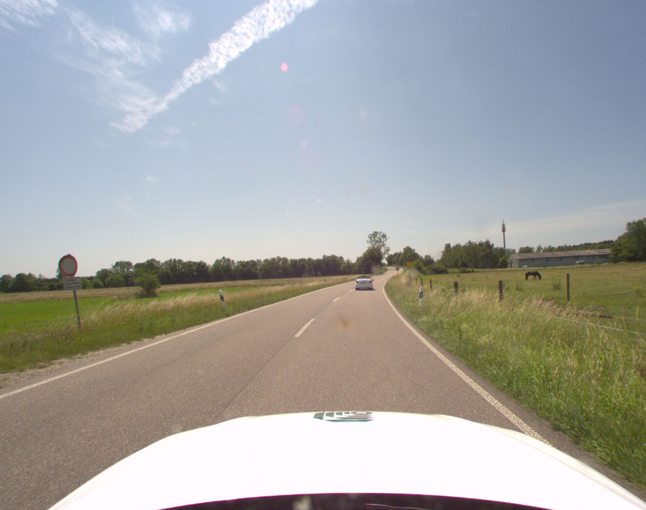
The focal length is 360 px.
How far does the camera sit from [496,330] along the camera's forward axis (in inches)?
323

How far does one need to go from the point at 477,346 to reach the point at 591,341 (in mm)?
1851

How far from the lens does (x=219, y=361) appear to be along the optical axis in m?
6.53

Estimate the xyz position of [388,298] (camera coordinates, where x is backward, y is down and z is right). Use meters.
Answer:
(-22.02, 2.72, 4.11)

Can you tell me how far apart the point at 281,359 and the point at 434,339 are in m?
3.90

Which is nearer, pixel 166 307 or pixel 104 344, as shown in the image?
pixel 104 344

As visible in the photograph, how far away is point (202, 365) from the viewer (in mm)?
6273

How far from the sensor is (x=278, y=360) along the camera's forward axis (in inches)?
258

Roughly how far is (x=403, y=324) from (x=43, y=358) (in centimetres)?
898

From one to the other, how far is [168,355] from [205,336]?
7.52 feet

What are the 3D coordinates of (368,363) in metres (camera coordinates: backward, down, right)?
(-6.01, 1.85, 0.78)

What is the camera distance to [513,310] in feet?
32.0

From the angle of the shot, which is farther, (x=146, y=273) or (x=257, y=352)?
(x=146, y=273)

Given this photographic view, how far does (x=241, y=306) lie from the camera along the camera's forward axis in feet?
56.6

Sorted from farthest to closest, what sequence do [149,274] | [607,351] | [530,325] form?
[149,274], [530,325], [607,351]

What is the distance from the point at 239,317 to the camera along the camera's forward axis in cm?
1367

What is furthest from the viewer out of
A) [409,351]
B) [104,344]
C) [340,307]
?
[340,307]

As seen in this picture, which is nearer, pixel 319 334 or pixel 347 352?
pixel 347 352

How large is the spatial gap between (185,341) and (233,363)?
3159mm

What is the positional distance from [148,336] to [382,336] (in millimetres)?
6228

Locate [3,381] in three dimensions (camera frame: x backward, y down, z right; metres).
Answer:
(-5.82, 2.00, -5.07)

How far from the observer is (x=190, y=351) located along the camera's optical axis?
767 cm

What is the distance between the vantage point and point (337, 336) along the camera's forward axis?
894 centimetres
